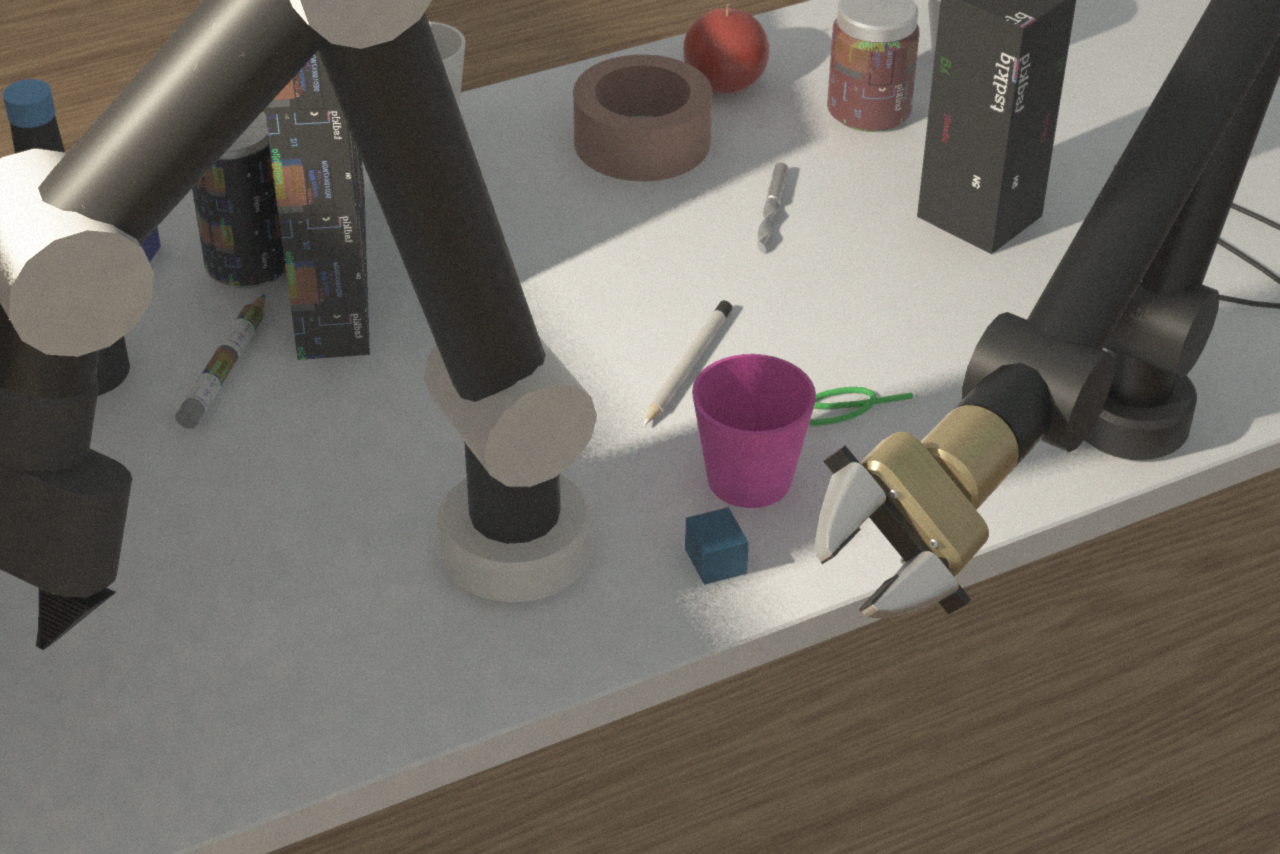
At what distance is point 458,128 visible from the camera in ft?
3.720

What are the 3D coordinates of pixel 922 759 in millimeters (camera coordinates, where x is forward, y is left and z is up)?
(2035, -267, -314)

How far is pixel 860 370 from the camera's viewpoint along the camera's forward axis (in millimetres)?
1526

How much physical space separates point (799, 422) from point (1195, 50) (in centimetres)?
33.1

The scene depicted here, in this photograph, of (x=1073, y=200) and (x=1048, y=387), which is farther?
(x=1073, y=200)

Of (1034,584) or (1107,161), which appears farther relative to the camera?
(1034,584)

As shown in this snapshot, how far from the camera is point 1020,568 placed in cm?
222.6

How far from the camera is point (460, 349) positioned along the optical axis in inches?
48.46

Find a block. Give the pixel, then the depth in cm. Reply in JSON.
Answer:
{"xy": [716, 545], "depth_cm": 135.3}

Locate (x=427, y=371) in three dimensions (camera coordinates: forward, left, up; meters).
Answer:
(1.308, 0.129, 0.034)

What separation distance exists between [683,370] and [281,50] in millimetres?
525

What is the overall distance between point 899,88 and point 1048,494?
0.435 m

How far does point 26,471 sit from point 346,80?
267 millimetres

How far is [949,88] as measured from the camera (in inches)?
61.94

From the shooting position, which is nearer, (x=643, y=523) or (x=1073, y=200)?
(x=643, y=523)

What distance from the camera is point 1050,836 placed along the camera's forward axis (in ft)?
6.457

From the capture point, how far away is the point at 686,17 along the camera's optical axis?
304.2 cm

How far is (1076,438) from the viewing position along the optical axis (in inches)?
49.37

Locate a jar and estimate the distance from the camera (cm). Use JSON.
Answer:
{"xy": [873, 63], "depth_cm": 170.2}
